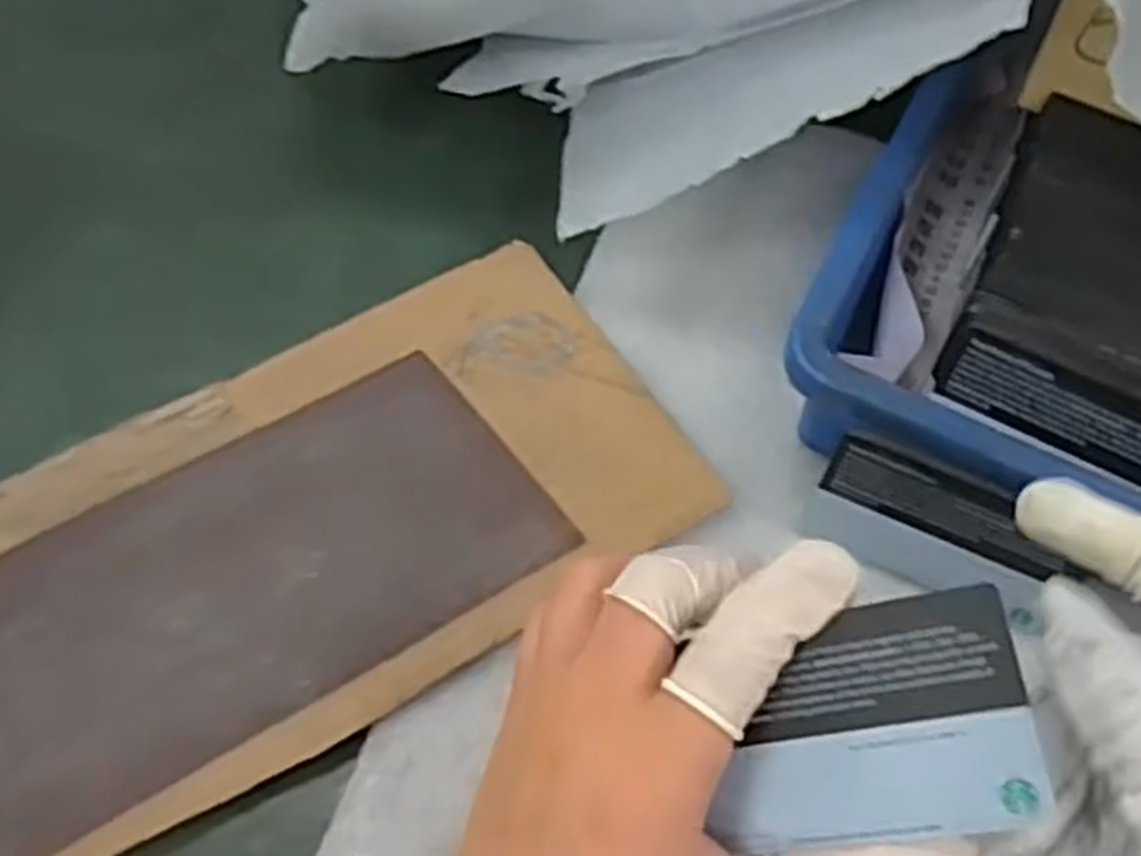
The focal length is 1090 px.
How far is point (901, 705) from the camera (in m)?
0.250
